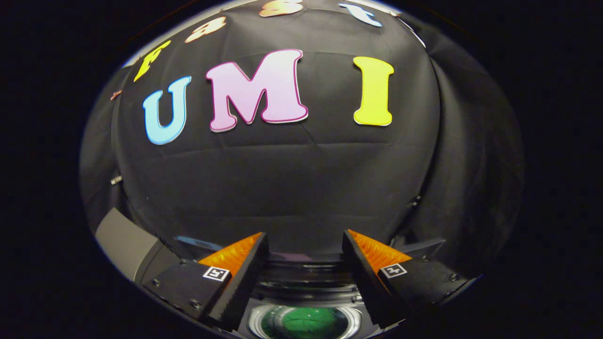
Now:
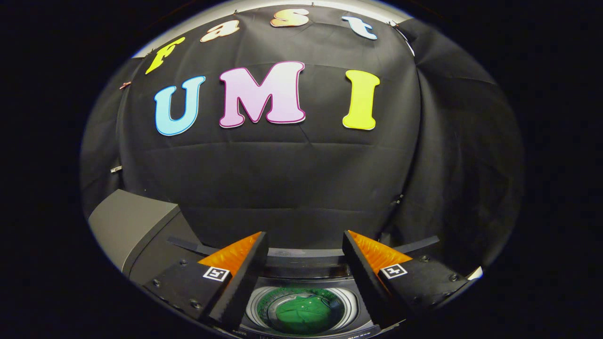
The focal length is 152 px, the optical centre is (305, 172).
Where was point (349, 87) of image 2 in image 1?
[359, 76]
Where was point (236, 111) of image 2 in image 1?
[227, 112]
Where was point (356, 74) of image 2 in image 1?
[365, 60]
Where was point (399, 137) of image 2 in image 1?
[418, 133]
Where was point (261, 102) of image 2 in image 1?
[254, 100]
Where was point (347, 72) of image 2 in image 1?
[355, 59]
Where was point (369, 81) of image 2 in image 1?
[381, 69]
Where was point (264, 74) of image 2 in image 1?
[256, 67]
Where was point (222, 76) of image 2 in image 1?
[208, 74]
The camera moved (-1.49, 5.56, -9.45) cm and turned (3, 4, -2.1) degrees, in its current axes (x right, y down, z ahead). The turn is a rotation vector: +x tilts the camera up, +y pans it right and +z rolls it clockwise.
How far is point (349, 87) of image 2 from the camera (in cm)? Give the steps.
In image 1: (359, 76)
Lens distortion: too large to triangulate
Estimated depth: about 54.0 cm
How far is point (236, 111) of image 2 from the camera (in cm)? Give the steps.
In image 1: (227, 112)
Lens distortion: too large to triangulate
Estimated depth: about 53.5 cm
